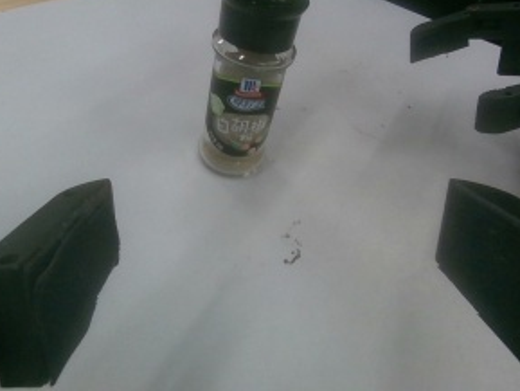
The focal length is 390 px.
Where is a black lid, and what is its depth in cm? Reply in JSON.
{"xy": [263, 4], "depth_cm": 16.6}
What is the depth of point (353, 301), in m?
0.192
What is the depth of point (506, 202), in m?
0.079
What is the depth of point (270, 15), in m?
0.168
